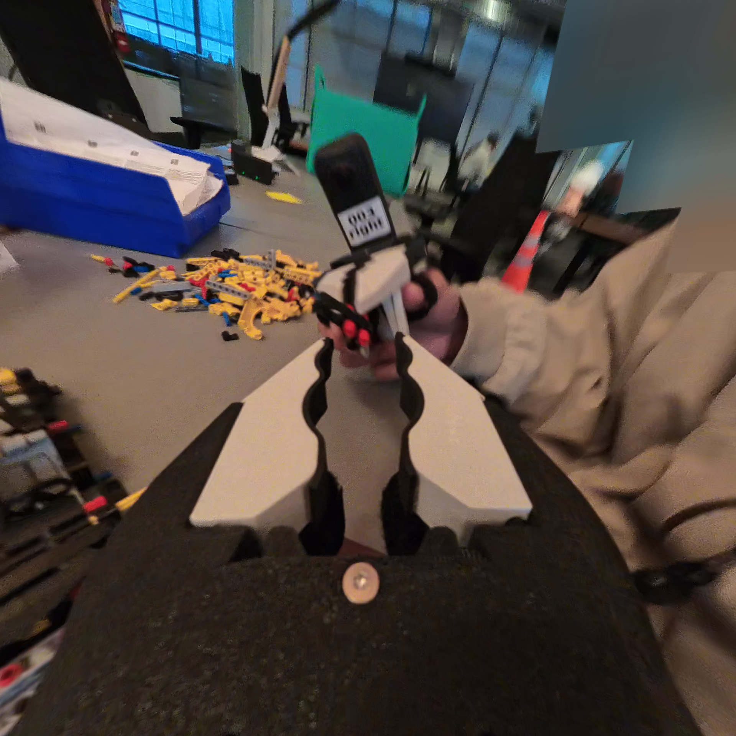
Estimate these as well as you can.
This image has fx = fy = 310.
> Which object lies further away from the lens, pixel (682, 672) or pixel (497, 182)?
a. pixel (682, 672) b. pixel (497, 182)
b
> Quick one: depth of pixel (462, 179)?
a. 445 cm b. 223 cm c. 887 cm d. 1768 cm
a
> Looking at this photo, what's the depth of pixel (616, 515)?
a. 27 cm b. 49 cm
a
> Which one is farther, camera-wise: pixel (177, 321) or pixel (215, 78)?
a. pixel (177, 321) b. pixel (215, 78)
b
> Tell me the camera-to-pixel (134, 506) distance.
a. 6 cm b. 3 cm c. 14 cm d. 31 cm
a
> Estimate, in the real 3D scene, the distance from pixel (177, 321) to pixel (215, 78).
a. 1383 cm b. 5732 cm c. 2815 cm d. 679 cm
d
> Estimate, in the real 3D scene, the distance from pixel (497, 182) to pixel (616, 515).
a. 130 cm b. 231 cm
a
